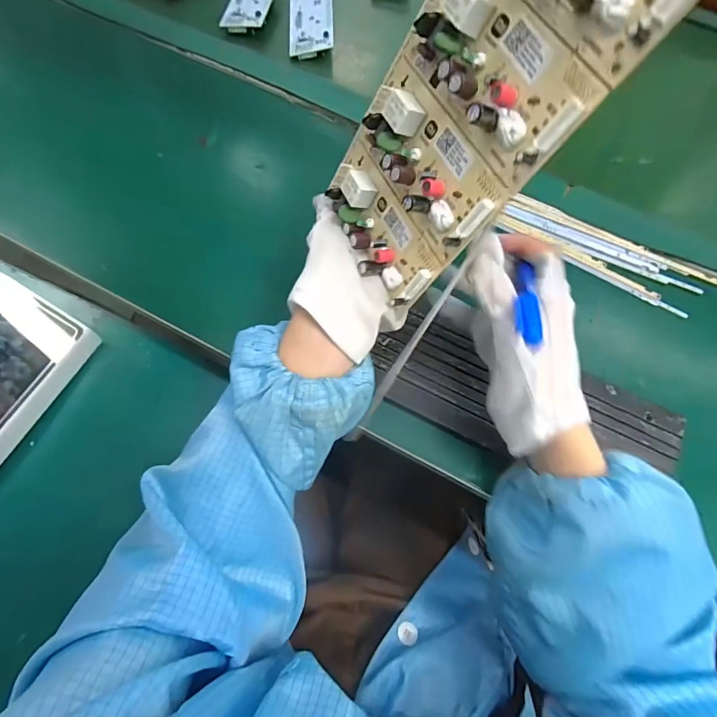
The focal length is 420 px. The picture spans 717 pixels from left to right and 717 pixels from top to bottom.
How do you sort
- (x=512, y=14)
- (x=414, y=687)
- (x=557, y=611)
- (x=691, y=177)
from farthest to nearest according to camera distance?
(x=691, y=177) > (x=414, y=687) > (x=557, y=611) > (x=512, y=14)

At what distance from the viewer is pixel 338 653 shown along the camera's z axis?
401 mm

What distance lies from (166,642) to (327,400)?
0.16m

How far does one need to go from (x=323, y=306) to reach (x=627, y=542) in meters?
0.23

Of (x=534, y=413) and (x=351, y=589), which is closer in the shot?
(x=534, y=413)

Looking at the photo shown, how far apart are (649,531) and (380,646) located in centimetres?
27.6

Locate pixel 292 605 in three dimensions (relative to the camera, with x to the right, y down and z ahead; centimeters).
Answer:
(-4.9, 18.6, 31.8)

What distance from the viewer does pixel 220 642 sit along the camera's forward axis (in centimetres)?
23.6

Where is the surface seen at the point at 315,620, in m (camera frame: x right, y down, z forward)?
(-0.043, 0.265, 0.428)

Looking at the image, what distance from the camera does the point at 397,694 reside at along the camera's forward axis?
0.36 metres

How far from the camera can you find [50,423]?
0.40 meters

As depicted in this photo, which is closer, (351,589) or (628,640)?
(628,640)

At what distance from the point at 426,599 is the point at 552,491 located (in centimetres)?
23.9

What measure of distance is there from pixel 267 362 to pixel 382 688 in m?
0.31

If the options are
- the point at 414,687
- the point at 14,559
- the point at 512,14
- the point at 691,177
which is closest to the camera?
the point at 512,14

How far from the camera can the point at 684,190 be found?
0.57 m

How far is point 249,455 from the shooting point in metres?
0.28

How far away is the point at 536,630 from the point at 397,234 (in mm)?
282

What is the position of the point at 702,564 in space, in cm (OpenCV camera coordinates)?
(20.1, 12.0, 24.3)

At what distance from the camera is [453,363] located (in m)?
0.36

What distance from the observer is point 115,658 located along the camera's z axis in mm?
210

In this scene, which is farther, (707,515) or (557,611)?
(707,515)

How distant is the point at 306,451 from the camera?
28.3cm
